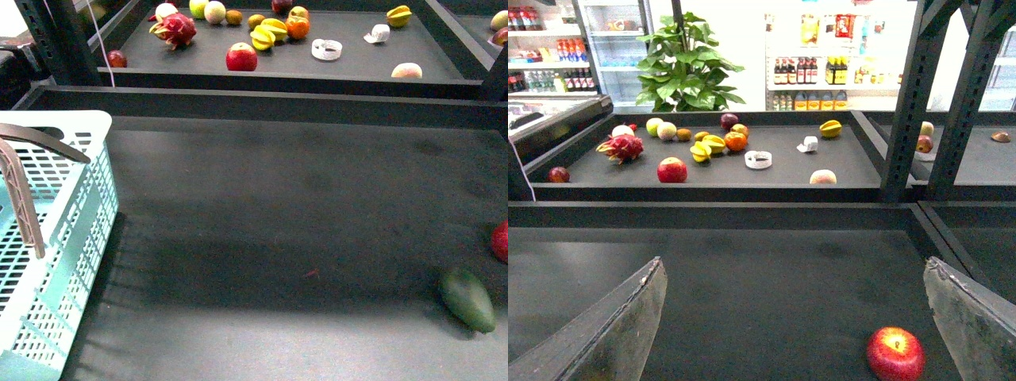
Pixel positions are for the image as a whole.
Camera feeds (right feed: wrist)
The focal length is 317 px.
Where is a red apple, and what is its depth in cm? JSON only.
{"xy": [672, 168], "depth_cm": 100.2}
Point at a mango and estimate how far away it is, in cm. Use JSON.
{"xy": [823, 177], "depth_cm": 95.0}
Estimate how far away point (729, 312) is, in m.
0.602
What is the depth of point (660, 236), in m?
0.803
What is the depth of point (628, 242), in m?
0.785
